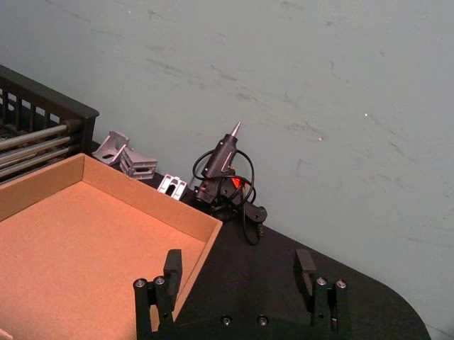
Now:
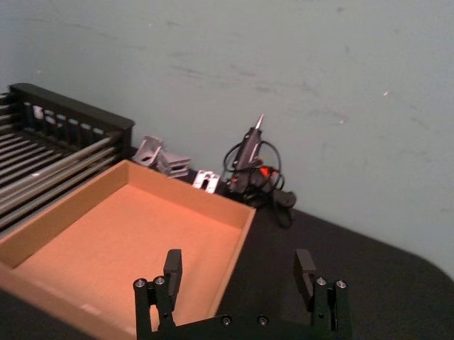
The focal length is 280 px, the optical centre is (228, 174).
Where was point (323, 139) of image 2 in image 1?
[299, 155]
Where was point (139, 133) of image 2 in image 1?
[102, 127]
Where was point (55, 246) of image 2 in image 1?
out of view
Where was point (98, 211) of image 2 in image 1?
[40, 208]
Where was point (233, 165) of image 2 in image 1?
[203, 172]
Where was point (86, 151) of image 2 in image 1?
[36, 136]
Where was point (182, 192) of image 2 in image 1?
[145, 196]
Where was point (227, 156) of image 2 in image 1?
[197, 163]
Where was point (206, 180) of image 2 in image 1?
[172, 186]
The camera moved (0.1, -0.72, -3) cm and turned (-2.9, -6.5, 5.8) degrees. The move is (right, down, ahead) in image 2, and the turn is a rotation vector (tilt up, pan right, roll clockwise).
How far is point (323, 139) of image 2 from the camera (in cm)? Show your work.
Same point in image 1: (299, 155)
Lens distortion: small
With the camera's turn undone = (299, 155) rotated by (2.9, 6.5, -5.8) degrees = (331, 131)
Disparity in x = 331 - 323 = 8 px, too small to triangulate
Depth ~ 40.5 cm
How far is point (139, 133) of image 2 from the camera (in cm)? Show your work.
Same point in image 1: (102, 127)
Lens distortion: small
With the camera's turn undone = (102, 127) rotated by (2.9, 6.5, -5.8) degrees = (133, 126)
Disparity in y = 126 - 133 = -7 px, too small to triangulate
Depth ~ 51.5 cm
